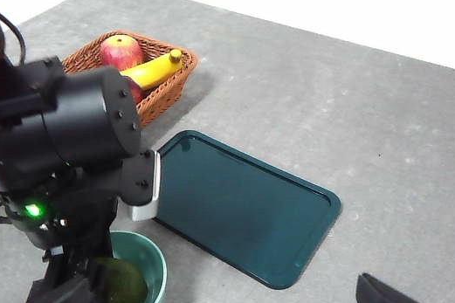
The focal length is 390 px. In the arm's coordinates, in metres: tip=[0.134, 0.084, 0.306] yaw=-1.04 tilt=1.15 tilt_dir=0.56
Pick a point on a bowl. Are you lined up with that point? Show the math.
Bowl: pixel (134, 248)
Spot straight below the gripper: below the picture
Offset right in the picture ≈ -0.107 m
Offset up in the picture ≈ 0.188 m
Picture right, in the arm's axes = (cos(yaw), sin(yaw)) = (cos(-1.04), sin(-1.04)) = (0.506, -0.862)
Picture up, in the arm's axes = (-sin(yaw), cos(yaw)) = (0.862, 0.506)
Move = offset right × picture right + offset up × picture up = -0.107 × (0.506, -0.862) + 0.188 × (0.862, 0.506) = (0.108, 0.187) m
New position = tip + move = (0.134, 0.084) + (0.108, 0.187) = (0.242, 0.271) m
Length of the move = √(0.108² + 0.187²) = 0.216 m
Lined up (within 0.02 m)? 0.216 ≥ 0.02, so no
